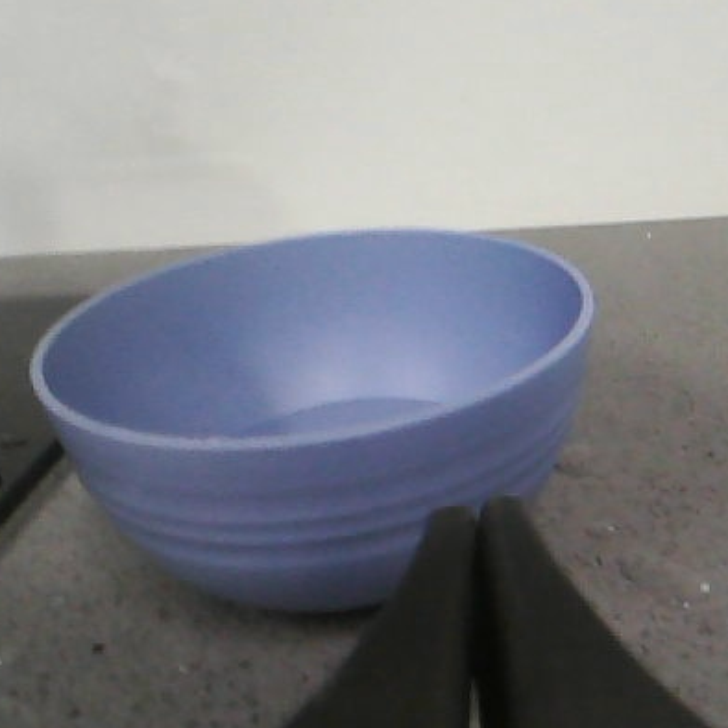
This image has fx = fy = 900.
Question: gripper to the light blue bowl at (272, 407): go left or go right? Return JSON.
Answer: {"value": "left"}

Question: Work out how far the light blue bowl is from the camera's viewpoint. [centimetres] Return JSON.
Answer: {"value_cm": 31.7}

